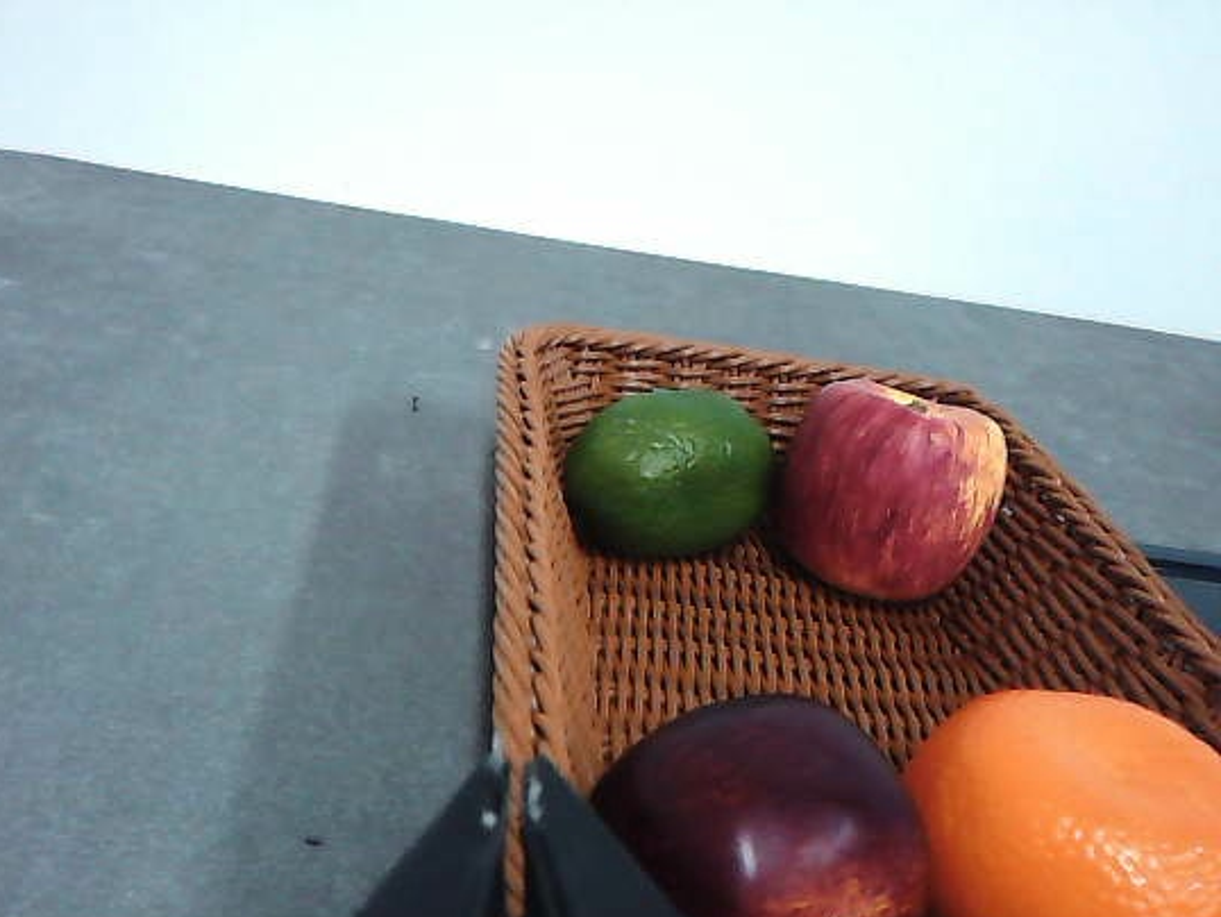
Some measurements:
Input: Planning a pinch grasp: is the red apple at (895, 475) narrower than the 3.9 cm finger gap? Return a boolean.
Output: false
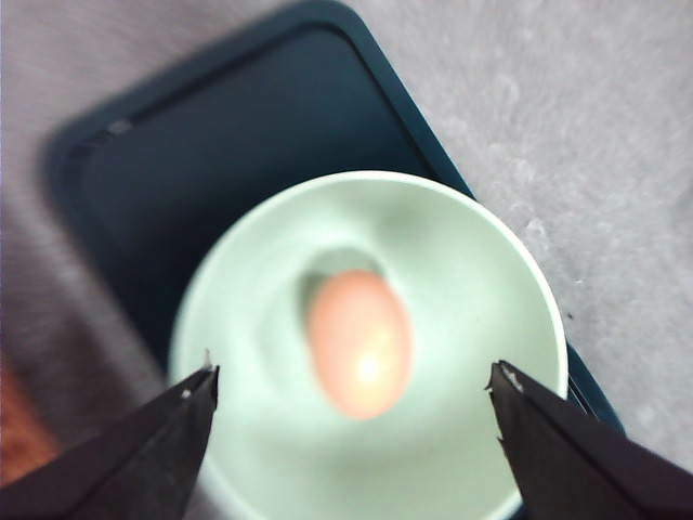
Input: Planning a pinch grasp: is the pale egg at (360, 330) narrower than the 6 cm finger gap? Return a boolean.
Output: true
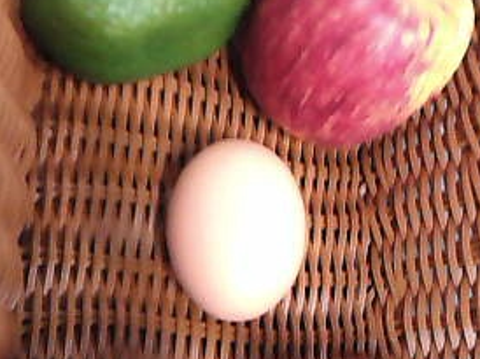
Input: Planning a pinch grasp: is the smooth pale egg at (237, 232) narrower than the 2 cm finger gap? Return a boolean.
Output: false
